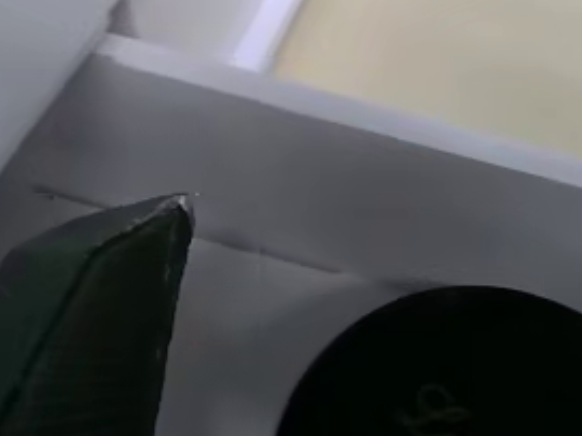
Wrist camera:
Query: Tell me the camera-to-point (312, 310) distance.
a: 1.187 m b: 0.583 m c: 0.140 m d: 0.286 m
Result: c
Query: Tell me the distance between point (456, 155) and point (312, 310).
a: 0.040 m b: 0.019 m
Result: a
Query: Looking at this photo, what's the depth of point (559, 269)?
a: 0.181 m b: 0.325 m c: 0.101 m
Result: c
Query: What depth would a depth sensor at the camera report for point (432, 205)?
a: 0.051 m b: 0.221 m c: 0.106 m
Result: c
